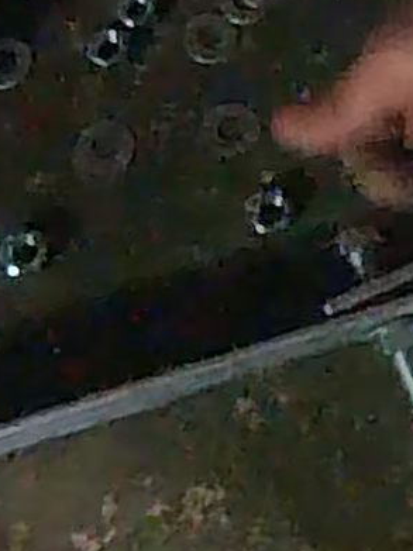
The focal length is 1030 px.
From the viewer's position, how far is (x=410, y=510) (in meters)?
0.413

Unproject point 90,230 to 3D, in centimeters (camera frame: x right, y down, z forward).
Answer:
(-5.0, -2.0, 44.9)

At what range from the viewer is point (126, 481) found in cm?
42.4

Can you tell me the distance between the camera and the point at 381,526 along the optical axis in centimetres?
41.4

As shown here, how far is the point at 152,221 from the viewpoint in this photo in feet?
1.480

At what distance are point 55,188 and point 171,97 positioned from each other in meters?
0.065

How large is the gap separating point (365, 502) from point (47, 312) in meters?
0.150

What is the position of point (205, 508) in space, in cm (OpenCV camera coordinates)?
(0.0, 9.1, 42.1)

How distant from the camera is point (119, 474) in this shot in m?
0.425

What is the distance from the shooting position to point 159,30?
1.529 ft

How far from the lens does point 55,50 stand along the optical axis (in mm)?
459

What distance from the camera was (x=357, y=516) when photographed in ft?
1.366

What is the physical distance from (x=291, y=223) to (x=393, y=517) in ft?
0.410

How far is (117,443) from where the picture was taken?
1.403ft

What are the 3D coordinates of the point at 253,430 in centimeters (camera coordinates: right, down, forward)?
(1.9, 6.2, 42.8)

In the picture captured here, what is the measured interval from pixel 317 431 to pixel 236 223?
0.094 m
